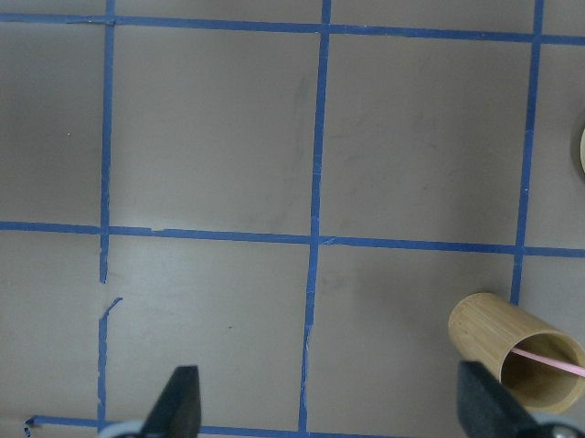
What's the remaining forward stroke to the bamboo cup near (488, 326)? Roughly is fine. 0.25 m from the fingertips.
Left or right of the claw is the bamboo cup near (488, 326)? Right, as far as I can tell.
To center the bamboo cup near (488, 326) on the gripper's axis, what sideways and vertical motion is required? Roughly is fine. Move 0.18 m to the right and 0.07 m down.
